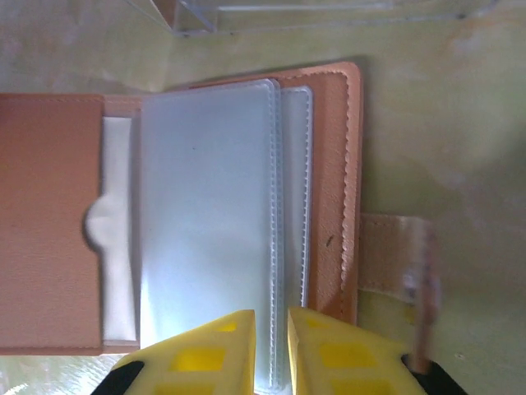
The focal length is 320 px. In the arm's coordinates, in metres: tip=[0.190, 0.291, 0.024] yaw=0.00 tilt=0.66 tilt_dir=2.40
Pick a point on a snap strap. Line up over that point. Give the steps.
Snap strap: at (394, 256)
Where the gripper would land: (276, 320)
Offset right in the picture ≈ 0.033 m
Offset up in the picture ≈ 0.019 m
Picture right, in the arm's axes = (cos(yaw), sin(yaw)) = (cos(0.00), sin(0.00)) = (1.000, 0.000)
Picture up, in the arm's axes = (-sin(yaw), cos(yaw)) = (0.000, 1.000)
Move = offset right × picture right + offset up × picture up = 0.033 × (1.000, 0.000) + 0.019 × (0.000, 1.000) = (0.033, 0.019) m
Target = tip + move = (0.190, 0.291) + (0.033, 0.019) = (0.223, 0.310) m
Distance to move = √(0.033² + 0.019²) = 0.038 m
Lined up before the move (within 0.02 m)? 0.038 ≥ 0.02, so no
